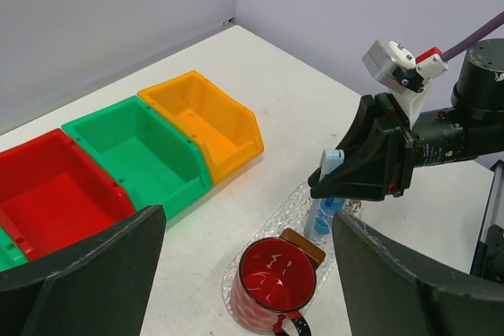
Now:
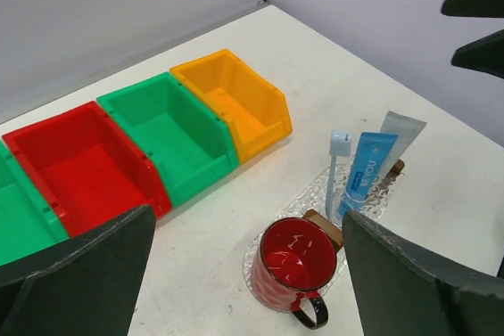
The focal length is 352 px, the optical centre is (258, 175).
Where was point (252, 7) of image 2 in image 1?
[218, 27]
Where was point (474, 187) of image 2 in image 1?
[440, 195]
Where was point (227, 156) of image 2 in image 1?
[200, 178]
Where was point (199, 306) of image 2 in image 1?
[179, 335]
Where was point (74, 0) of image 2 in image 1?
[34, 25]
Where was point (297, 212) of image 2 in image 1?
[273, 231]
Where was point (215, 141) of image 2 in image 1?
[187, 163]
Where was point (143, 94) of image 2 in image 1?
[110, 119]
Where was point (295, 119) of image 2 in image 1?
[266, 137]
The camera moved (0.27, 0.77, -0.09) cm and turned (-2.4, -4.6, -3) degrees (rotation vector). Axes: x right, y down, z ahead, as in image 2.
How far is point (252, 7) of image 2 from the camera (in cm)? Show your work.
In image 1: (218, 27)
Lens distortion: small
Corrected for the turn = (218, 27) rotated by (2.4, 4.6, 3) degrees = (254, 9)
Parallax in x = 254 - 252 = 2 px, too small to triangulate
Depth by eye ≈ 89.3 cm
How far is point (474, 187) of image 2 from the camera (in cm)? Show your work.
In image 1: (440, 195)
Lens distortion: small
Corrected for the turn = (440, 195) rotated by (2.4, 4.6, 3) degrees = (476, 191)
Parallax in y = 191 - 187 = 4 px, too small to triangulate
Depth by eye ≈ 63.1 cm
